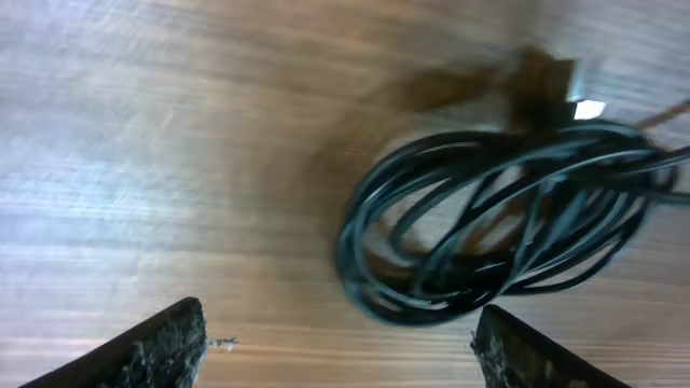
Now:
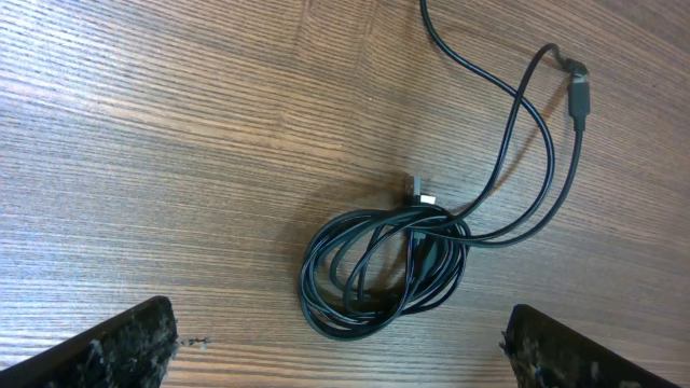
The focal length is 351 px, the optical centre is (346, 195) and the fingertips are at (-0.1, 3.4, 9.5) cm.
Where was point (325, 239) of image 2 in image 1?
[385, 187]
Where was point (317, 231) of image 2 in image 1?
[369, 169]
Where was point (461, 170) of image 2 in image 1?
[666, 46]
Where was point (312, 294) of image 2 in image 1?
[357, 271]
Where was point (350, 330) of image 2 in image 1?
[417, 314]
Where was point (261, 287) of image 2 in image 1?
[278, 254]
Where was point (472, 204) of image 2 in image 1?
[668, 115]
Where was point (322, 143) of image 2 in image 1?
out of view
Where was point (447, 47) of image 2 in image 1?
out of view
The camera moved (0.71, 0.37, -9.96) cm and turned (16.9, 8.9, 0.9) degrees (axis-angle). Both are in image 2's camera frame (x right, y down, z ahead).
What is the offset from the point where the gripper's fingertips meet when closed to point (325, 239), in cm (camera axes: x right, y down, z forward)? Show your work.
In image 1: (385, 187)
Lens distortion: small
With the camera's turn undone = (385, 187) rotated by (-16.9, -8.9, -0.9) degrees = (331, 293)
Shift in y = 293 - 239 = 54 px
Pixels from centre = 293 - 195 = 98 px
Depth = (focal length * move down - pixels from centre * move ahead) / shift = (351 * 0.37 - 98 * (-9.96)) / 54 = (129.87 - (-976.08)) / 54 = 1105.95 / 54 = 20.5 cm
Right of the camera = (x - centre x) * depth / focal length = (325 - 346) * 20.5 / 351 = -1.2 cm
Down from the camera = (y - centre y) * depth / focal length = (239 - 195) * 20.5 / 351 = 2.6 cm
From the fingertips = (right, down, depth) - fingertips = (-1.2, 2.6, 20.5) - (-0.1, 3.4, 9.5) = (-1.1, -0.8, 11.0) cm
Would closing now pinch that exact spot? no
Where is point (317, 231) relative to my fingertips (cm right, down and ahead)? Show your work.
In image 1: (369, 169)
Lens distortion: small
With the camera's turn undone = (369, 169) rotated by (-16.9, -8.9, -0.9) degrees = (314, 274)
Shift in y = 274 - 231 = 43 px
Pixels from centre = 274 - 195 = 79 px
Depth = (focal length * move down - pixels from centre * move ahead) / shift = (351 * 0.37 - 79 * (-9.96)) / 43 = (129.87 - (-786.84)) / 43 = 916.71 / 43 = 21.3 cm
Right of the camera = (x - centre x) * depth / focal length = (317 - 346) * 21.3 / 351 = -1.8 cm
Down from the camera = (y - centre y) * depth / focal length = (231 - 195) * 21.3 / 351 = 2.2 cm
From the fingertips = (right, down, depth) - fingertips = (-1.8, 2.2, 21.3) - (-0.1, 3.4, 9.5) = (-1.7, -1.2, 11.8) cm
Would closing now pinch that exact spot? no
